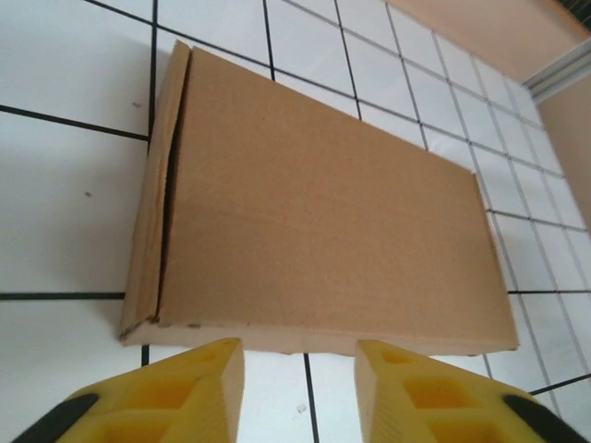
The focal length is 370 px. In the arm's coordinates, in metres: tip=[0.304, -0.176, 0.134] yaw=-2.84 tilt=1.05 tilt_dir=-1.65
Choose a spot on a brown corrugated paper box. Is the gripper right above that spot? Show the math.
Brown corrugated paper box: pixel (298, 230)
Where the gripper would land: (163, 382)
Offset right in the picture ≈ 0.046 m
Offset up in the picture ≈ 0.077 m
Picture right, in the arm's axes = (cos(yaw), sin(yaw)) = (cos(-2.84), sin(-2.84)) = (-0.955, -0.297)
Picture up, in the arm's axes = (-sin(yaw), cos(yaw)) = (0.297, -0.955)
Move = offset right × picture right + offset up × picture up = 0.046 × (-0.955, -0.297) + 0.077 × (0.297, -0.955) = (-0.021, -0.087) m
Goal = tip + move = (0.304, -0.176) + (-0.021, -0.087) = (0.283, -0.263) m
Length of the move = √((-0.021)² + (-0.087)²) = 0.089 m
Lined up (within 0.02 m)? 0.089 ≥ 0.02, so no
